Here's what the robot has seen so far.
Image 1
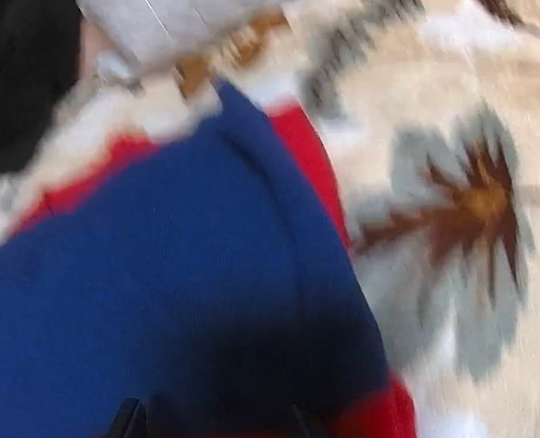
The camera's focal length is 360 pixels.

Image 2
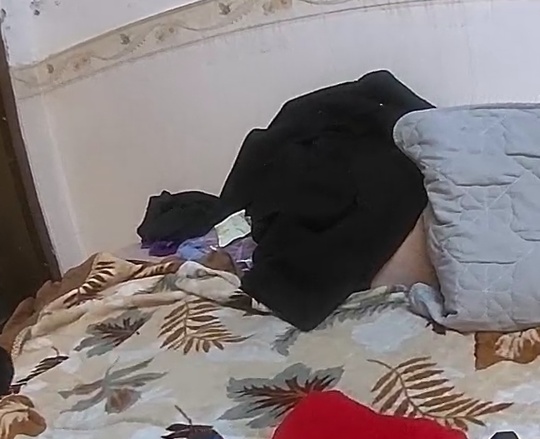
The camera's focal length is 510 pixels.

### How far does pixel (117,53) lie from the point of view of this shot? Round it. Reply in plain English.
About 129 centimeters.

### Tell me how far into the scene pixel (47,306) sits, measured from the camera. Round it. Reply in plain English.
Roughly 91 centimeters.

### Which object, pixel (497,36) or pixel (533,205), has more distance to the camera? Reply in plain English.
Pixel (497,36), I'd say.

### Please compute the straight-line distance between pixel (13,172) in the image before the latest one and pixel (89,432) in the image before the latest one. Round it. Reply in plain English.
About 43 centimeters.

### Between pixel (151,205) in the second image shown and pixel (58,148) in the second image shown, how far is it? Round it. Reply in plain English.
It comes to 42 centimeters.

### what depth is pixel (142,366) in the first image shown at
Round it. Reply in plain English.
Around 15 centimeters.

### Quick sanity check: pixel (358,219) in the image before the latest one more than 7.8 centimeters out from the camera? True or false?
True.

